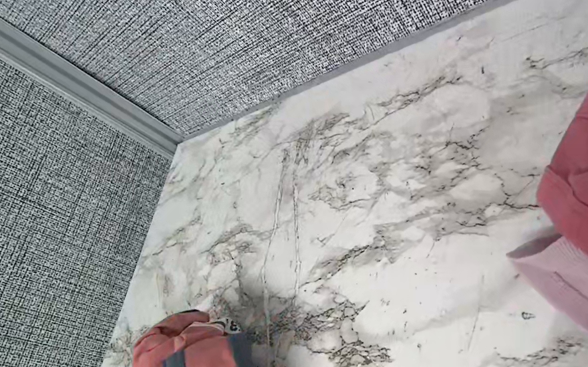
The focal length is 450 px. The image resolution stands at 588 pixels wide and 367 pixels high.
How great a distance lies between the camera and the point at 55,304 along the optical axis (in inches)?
29.76

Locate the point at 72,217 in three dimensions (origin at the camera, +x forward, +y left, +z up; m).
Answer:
(0.798, 0.363, -0.060)

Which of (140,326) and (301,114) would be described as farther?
(140,326)

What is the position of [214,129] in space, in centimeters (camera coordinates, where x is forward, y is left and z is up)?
(77.5, 12.5, 7.8)

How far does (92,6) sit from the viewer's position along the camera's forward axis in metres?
0.680

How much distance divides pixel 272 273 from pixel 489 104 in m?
0.279

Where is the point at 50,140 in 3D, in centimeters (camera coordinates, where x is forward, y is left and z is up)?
(80.0, 39.0, 5.8)

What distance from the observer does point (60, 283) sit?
2.518 feet

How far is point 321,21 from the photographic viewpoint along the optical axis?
572 millimetres

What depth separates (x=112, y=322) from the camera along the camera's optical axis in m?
0.804

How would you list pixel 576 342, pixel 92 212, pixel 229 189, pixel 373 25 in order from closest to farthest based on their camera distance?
1. pixel 576 342
2. pixel 373 25
3. pixel 229 189
4. pixel 92 212

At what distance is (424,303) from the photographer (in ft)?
1.116

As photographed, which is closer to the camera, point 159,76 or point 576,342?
point 576,342

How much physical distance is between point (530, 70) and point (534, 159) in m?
0.083

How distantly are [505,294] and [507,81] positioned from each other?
0.179 metres

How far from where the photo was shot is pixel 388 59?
511 mm

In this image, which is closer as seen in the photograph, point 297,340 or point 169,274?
point 297,340

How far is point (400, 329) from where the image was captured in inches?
13.58

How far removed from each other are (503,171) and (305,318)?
0.224 metres

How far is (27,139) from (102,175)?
0.117 metres

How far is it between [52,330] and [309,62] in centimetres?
56.6

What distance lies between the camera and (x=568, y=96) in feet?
1.080

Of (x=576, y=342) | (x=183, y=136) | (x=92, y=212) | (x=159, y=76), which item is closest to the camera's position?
(x=576, y=342)
